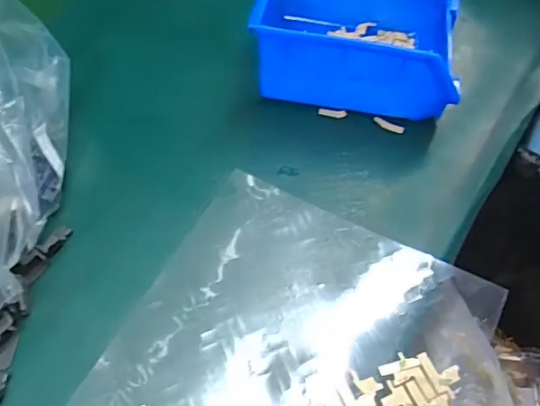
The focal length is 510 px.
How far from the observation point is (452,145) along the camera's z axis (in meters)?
0.36

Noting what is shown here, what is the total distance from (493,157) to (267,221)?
15.9cm

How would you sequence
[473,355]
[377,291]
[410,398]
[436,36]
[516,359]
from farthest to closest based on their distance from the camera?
[516,359], [473,355], [436,36], [377,291], [410,398]

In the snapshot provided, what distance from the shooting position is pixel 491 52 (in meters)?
0.41

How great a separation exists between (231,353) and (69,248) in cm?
12.0

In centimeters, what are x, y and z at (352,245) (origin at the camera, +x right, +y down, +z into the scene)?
(5.1, 2.6, 31.6)

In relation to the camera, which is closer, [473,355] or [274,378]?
[274,378]

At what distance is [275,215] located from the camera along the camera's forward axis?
327mm

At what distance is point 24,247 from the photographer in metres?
0.30

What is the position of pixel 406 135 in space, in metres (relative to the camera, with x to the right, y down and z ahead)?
(0.097, -0.048, 0.365)

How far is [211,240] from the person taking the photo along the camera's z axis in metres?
0.32

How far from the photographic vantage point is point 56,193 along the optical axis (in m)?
0.32

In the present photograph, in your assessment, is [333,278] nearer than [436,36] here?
Yes

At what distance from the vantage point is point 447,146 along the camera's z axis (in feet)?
1.18

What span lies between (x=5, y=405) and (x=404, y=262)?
0.767 ft

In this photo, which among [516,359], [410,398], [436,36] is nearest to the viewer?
[410,398]

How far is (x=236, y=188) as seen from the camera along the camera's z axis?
339mm

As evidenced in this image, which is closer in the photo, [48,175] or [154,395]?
[154,395]

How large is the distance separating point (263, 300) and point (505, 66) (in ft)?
0.87

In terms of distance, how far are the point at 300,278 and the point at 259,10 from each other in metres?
0.16

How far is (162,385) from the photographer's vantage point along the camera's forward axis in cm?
27.4

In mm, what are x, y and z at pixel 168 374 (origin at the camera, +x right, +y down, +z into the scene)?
(-55, 93, 277)

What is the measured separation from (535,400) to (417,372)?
0.53m
